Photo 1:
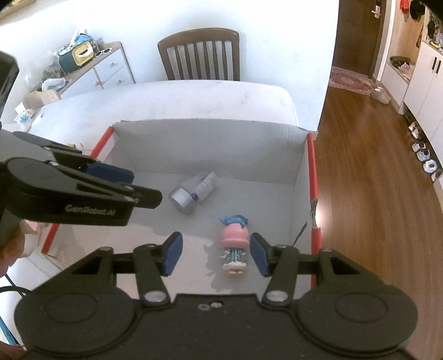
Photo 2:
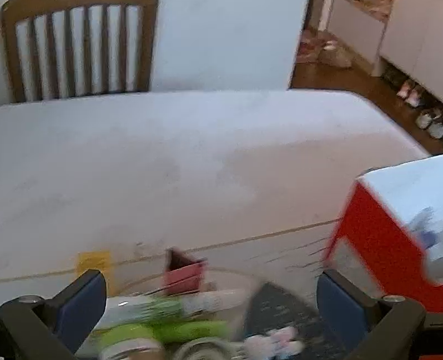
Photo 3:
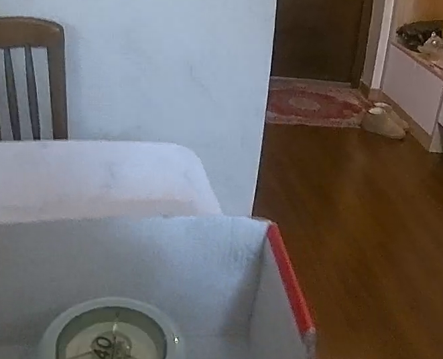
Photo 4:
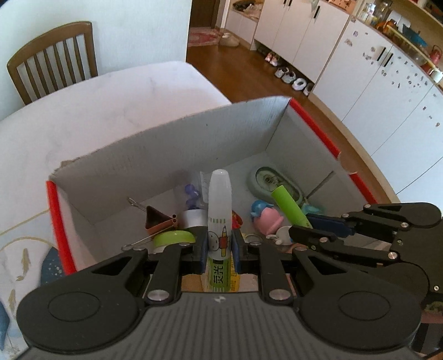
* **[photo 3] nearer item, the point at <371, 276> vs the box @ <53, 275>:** box @ <53, 275>
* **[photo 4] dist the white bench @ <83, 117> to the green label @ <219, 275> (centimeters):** 35.7
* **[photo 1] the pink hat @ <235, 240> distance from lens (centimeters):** 23.8
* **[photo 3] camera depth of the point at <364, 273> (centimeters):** 164.5
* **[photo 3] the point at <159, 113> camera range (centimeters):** 134.0
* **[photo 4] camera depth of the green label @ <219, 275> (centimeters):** 12.4
